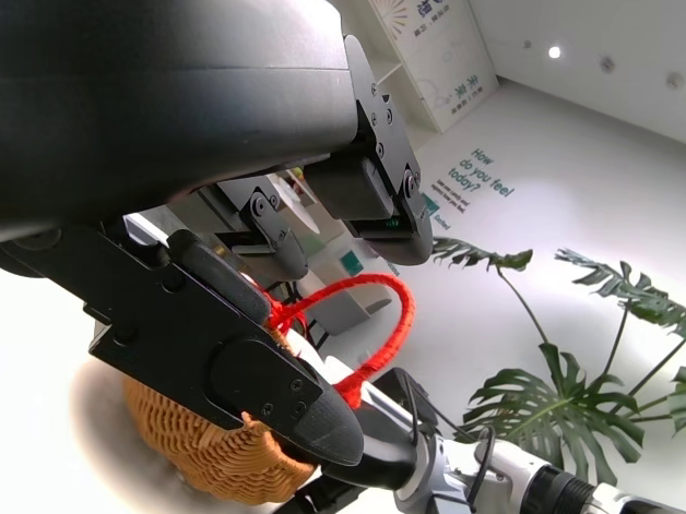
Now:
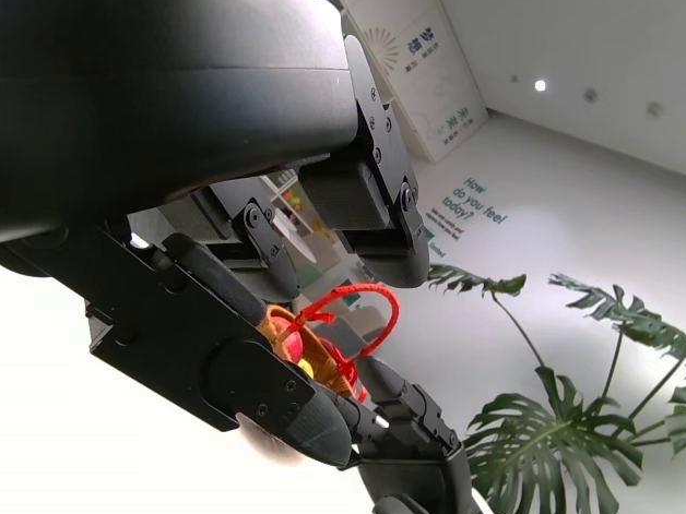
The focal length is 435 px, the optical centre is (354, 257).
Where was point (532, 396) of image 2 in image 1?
[535, 372]
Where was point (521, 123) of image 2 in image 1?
[532, 93]
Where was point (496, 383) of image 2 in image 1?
[498, 358]
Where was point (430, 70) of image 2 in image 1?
[440, 34]
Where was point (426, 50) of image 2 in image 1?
[436, 13]
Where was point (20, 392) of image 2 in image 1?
[2, 385]
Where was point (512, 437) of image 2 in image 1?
[514, 412]
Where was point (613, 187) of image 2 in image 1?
[625, 160]
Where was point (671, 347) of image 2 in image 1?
[677, 326]
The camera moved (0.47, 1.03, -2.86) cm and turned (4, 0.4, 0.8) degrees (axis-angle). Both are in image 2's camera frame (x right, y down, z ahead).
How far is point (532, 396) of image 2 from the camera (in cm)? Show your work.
In image 1: (535, 372)
Lens distortion: small
With the camera's turn undone = (535, 372) rotated by (-4, -0.4, -0.8) degrees = (537, 402)
Parallax in y = 402 − 396 = 6 px, too small to triangulate
Depth ≈ 242.0 cm
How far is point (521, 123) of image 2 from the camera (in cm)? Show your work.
In image 1: (532, 93)
Lens distortion: small
With the camera's turn undone = (532, 93) rotated by (-4, -0.4, -0.8) degrees = (522, 125)
Parallax in y = 125 − 123 = 2 px, too small to triangulate
Depth ≈ 372.1 cm
